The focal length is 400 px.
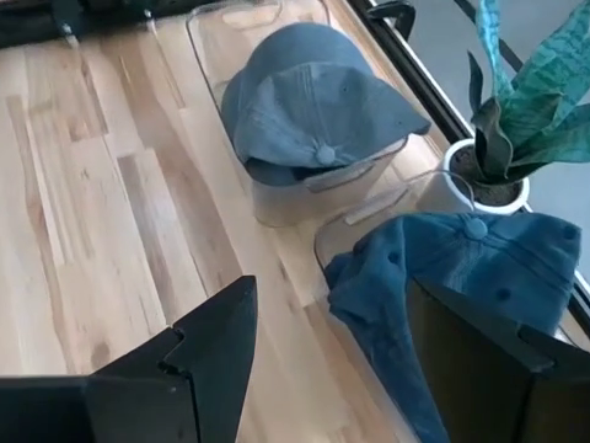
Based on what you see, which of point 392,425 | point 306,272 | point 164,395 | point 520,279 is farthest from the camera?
point 306,272

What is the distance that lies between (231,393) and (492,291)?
285 millimetres

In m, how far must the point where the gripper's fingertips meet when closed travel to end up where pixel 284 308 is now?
0.321

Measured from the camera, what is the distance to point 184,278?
0.427 meters

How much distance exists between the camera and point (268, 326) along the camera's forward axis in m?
0.411

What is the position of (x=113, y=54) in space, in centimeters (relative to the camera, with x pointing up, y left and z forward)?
(23.5, 25.6, 56.1)

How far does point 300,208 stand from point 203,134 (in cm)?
17.4

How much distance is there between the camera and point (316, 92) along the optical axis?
38.3cm

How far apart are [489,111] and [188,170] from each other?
0.334 meters

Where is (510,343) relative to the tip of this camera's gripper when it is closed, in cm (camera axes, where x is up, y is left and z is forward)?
(-0.2, -2.5, -4.2)

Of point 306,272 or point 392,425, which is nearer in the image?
point 392,425

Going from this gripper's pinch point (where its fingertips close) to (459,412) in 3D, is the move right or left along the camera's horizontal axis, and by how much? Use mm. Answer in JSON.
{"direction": "right", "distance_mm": 21}

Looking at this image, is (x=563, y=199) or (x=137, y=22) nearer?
(x=137, y=22)

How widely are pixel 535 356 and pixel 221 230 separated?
1.346 feet

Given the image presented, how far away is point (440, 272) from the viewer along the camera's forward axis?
0.301 m

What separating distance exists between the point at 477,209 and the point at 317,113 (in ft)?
0.628

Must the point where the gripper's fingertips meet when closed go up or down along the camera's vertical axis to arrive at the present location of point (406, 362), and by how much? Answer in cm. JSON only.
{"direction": "down", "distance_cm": 9.0}

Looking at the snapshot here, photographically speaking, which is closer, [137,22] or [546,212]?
[137,22]

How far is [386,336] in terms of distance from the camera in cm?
31.2

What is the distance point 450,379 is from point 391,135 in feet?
1.011

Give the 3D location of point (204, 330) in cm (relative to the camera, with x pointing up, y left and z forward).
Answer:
(-2.0, 1.6, 7.2)

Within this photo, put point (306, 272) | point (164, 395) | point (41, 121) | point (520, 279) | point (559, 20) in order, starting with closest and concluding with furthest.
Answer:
point (164, 395), point (520, 279), point (306, 272), point (41, 121), point (559, 20)

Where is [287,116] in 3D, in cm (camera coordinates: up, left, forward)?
(10.2, 0.7, 38.6)

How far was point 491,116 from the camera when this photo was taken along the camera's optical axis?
322 mm

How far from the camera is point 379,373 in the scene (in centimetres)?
31.6

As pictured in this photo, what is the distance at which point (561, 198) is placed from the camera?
152.1 cm

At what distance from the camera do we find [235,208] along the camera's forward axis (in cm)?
46.9
